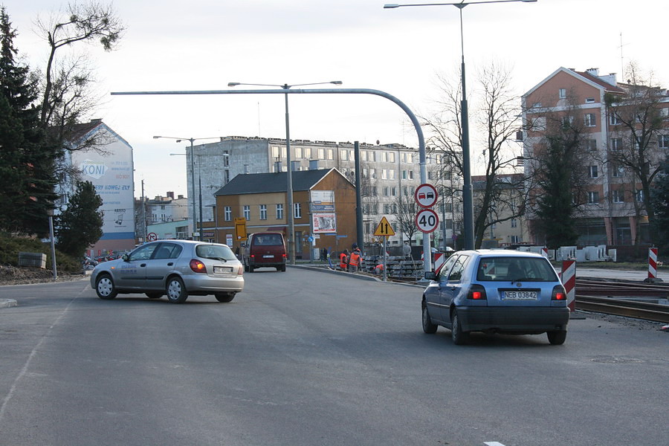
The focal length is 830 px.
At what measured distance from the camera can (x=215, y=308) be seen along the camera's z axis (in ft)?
59.9

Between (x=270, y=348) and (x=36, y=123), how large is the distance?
31401 mm

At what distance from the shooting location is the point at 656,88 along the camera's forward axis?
192 feet

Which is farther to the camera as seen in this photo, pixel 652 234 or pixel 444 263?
pixel 652 234

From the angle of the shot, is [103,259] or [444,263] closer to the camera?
[444,263]

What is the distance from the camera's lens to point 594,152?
239 feet

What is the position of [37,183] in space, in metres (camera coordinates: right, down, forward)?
(-13.67, -1.83, 38.19)

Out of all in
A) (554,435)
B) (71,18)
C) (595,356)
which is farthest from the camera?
(71,18)

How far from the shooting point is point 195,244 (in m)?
20.0

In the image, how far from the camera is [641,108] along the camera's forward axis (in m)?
59.3

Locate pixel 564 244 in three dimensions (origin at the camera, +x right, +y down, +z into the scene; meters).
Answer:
(17.23, 1.64, 62.12)

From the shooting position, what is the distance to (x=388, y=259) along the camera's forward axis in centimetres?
3716

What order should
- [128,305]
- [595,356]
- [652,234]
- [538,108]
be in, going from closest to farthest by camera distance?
[595,356], [128,305], [652,234], [538,108]

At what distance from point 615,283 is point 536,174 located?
23488mm

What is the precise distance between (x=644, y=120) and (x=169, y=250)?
48.1m

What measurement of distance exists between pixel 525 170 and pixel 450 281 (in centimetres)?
5552

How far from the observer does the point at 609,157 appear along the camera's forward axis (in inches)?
2606

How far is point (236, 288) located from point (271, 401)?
41.4 feet

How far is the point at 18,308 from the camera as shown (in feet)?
60.6

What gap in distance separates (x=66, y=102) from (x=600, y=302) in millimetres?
33050

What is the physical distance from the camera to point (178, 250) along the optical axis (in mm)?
20031

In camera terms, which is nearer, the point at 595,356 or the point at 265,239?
the point at 595,356

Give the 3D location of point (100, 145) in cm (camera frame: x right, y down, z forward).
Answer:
(-1316, -437, 4669)
